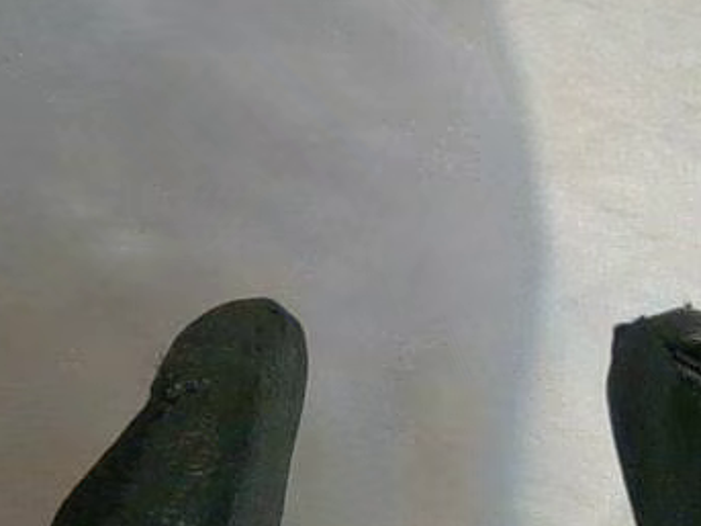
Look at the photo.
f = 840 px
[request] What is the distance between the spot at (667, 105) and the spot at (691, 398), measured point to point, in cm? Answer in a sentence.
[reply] They're about 54.8 centimeters apart.
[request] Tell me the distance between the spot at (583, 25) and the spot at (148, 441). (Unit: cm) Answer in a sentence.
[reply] The distance is about 68.9 centimeters.
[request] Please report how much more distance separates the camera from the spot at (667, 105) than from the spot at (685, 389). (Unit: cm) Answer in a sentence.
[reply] It's 49.8 centimeters farther away.
